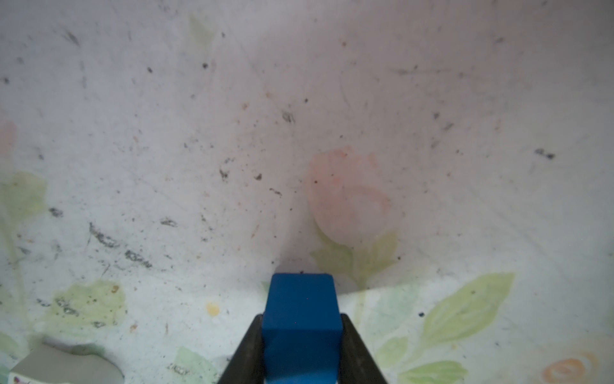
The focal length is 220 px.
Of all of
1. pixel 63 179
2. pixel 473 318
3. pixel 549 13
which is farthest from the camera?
pixel 473 318

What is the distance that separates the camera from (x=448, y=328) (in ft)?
0.38

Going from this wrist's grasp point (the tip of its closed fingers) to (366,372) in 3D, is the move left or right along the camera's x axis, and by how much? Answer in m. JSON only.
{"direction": "right", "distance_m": 0.020}

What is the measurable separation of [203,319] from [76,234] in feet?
0.23

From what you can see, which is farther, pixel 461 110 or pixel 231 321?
pixel 231 321

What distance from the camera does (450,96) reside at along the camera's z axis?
0.08 m

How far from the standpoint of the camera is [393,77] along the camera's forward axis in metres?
0.08

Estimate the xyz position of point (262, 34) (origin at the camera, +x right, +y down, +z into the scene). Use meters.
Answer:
(-0.013, -0.054, 0.074)

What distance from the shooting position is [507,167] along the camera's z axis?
87 mm

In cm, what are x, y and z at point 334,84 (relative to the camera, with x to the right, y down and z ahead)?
(1.2, -4.1, 7.8)

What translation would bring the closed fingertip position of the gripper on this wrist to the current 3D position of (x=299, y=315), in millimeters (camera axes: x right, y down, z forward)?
(0, -10, -12)

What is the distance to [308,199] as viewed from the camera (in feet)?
0.30

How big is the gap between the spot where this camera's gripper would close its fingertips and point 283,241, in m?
0.04

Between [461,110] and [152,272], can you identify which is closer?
[461,110]

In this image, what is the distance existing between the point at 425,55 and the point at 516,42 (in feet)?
0.10

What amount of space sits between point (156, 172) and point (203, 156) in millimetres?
22

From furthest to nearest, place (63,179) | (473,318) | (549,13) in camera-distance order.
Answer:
(473,318) > (63,179) > (549,13)

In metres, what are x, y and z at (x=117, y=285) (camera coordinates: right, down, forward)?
(-0.094, 0.039, 0.110)

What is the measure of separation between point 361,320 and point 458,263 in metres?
0.05

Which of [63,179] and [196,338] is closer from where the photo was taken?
[63,179]

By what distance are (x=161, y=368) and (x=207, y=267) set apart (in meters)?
0.08

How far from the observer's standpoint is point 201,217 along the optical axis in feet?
0.32

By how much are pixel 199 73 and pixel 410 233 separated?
0.10m

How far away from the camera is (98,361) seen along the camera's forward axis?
12.4 cm

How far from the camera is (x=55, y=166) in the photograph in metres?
0.09

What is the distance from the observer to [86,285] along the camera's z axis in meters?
0.11

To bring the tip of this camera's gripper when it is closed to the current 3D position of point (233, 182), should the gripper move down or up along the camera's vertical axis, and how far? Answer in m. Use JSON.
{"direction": "up", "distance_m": 0.059}
